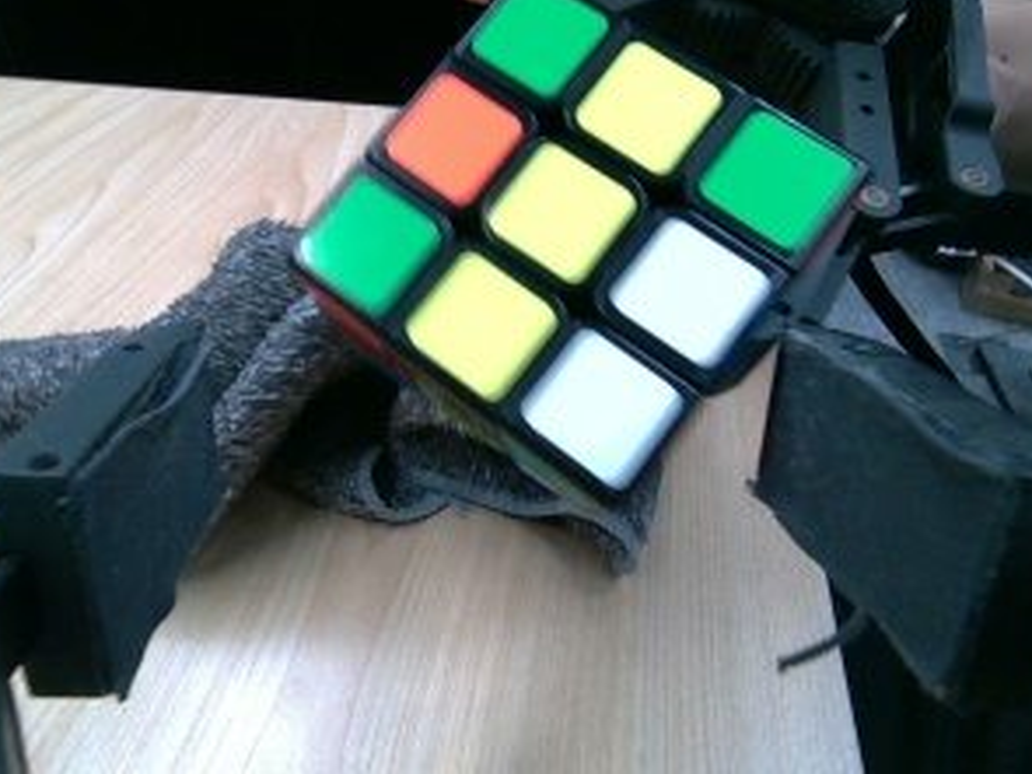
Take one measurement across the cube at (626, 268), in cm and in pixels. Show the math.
True span ≈ 6.5 cm
Edge pixels: (408, 106), (754, 363)
Apparent span = sqrt((754 - 408)^2 + (363 - 106)^2) = 431 px
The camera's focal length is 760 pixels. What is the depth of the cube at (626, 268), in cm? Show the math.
Depth = focal length * true span / apparent span = 760 * 6.5 / 431 = 11.5 cm
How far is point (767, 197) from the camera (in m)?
0.114
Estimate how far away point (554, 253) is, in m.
0.113
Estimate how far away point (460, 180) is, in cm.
11.6
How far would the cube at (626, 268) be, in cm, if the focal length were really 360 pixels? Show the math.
Depth = focal length * true span / apparent span = 360 * 6.5 / 431 = 5.4 cm
